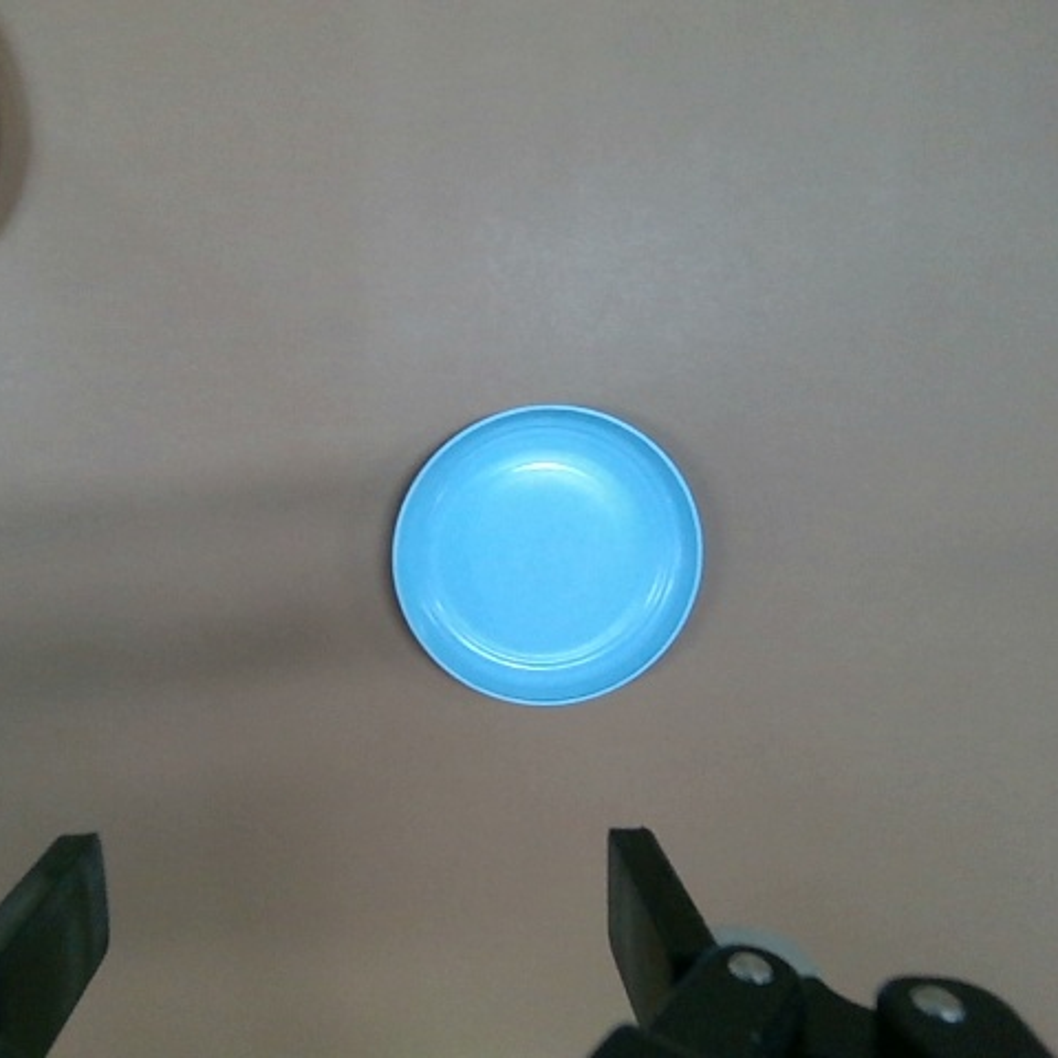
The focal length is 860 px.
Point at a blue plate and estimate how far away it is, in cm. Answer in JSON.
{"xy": [549, 538], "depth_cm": 56.6}
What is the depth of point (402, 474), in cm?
56.5
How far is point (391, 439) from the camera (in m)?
0.562
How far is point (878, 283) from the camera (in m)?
0.531
